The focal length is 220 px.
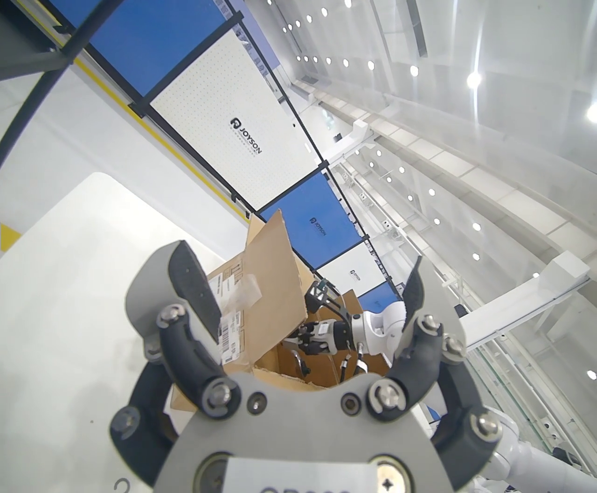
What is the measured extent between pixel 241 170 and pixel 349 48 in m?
7.345

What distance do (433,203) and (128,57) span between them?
782.7 cm

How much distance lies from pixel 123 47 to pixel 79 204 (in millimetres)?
2195

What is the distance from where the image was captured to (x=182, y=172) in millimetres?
2020

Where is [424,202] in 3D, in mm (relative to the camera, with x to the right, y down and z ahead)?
(4049, -1485, 7410)

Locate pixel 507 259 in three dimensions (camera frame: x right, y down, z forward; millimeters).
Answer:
(5514, 361, 5778)

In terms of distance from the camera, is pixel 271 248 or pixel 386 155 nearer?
pixel 271 248

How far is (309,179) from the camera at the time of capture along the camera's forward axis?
272.0cm

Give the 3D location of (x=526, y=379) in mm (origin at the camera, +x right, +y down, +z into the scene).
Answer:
(6684, 4015, 6033)

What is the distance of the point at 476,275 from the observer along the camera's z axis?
660.8 centimetres

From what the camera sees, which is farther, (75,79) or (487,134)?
(487,134)

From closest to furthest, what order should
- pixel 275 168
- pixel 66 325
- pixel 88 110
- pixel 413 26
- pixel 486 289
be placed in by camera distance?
1. pixel 66 325
2. pixel 88 110
3. pixel 275 168
4. pixel 413 26
5. pixel 486 289

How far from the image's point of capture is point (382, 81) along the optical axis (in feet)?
21.732

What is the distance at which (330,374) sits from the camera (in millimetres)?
522

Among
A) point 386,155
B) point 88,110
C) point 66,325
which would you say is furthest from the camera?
point 386,155

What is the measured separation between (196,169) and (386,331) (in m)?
2.481

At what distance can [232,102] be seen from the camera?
79.89 inches

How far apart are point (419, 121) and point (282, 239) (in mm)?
8039

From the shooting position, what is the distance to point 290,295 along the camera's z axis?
292mm

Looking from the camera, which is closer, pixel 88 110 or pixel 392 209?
pixel 88 110

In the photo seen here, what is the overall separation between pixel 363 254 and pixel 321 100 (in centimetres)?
690.8

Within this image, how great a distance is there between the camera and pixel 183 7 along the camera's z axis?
1.512 m

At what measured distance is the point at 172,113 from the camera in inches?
77.98
